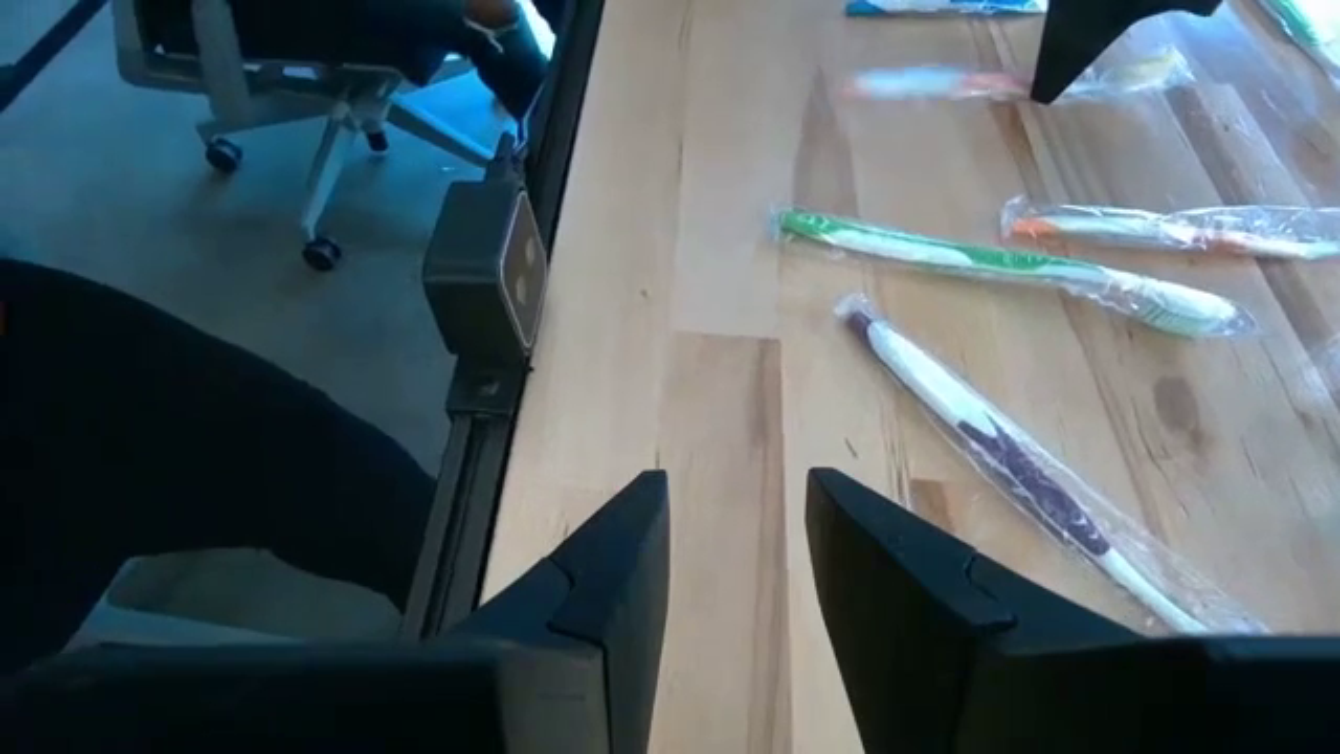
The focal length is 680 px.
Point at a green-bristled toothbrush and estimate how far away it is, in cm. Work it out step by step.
Position in the image: (1179, 311)
Edge pixels: (788, 209), (1252, 328)
Size in pixels = sqrt((1252 - 788)^2 + (328 - 209)^2) = 479 px
True size ≈ 20.2 cm
Depth = focal length * true size / size in pixels = 680 * 20.2 / 479 = 28.7 cm
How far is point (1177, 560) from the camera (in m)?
0.225
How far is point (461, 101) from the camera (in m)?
1.502
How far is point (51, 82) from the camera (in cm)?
158.3
